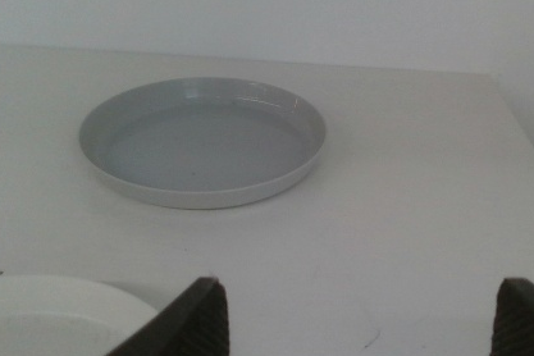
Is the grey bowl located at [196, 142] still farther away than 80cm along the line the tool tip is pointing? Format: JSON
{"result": false}

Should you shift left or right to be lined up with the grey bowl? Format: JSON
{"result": "left"}

